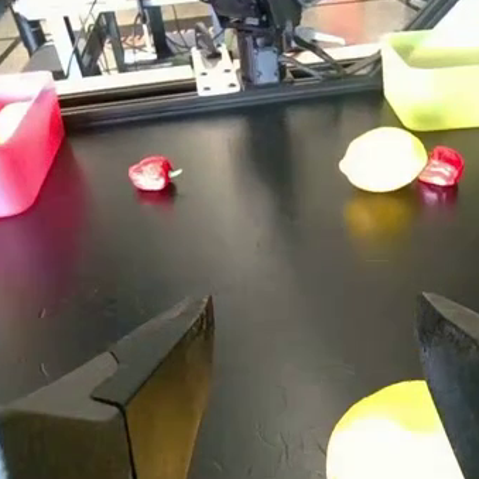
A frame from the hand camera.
[request] So how far is the red pepper at 151,174 from the yellow fruit at 383,163 (centimetres)? Roughly is fine.
[reply] 20cm
[request] Work out how far the yellow fruit at 383,163 is from the camera's viewpoint. [centimetres] Roughly is fine.
[reply] 37cm
[request] Determine whether the yellow fruit at 383,163 is wider than 9cm. Write 1 for yes and 0 for no.
[reply] 0
[request] what depth is the red pepper at 151,174 at
[centimetres] Roughly is fine.
[reply] 41cm
